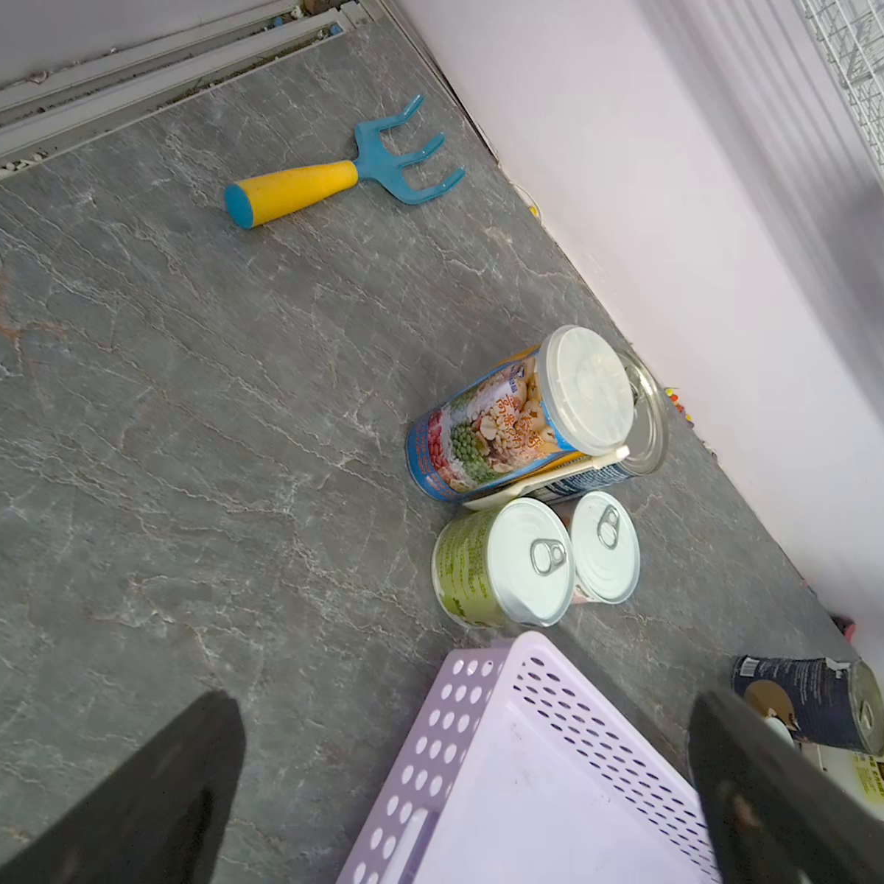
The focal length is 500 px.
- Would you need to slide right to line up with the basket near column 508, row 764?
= Yes.
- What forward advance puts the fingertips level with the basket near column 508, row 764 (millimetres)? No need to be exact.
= 142
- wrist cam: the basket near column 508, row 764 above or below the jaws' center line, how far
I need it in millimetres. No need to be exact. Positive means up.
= -247
